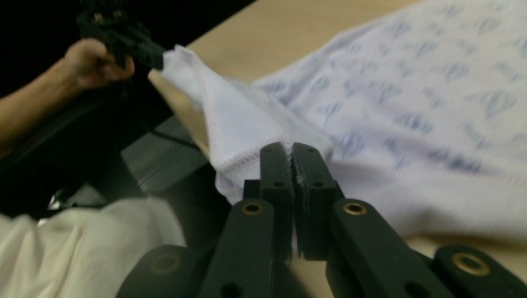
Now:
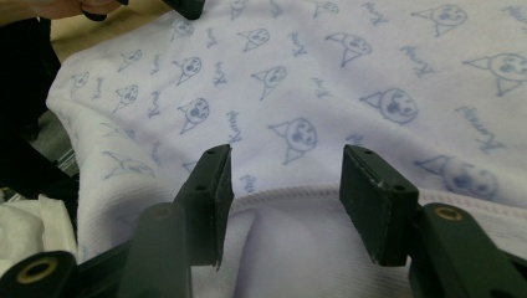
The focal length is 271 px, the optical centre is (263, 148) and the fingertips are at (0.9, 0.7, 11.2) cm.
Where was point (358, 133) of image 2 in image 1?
[392, 139]
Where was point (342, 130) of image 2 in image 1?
[381, 138]
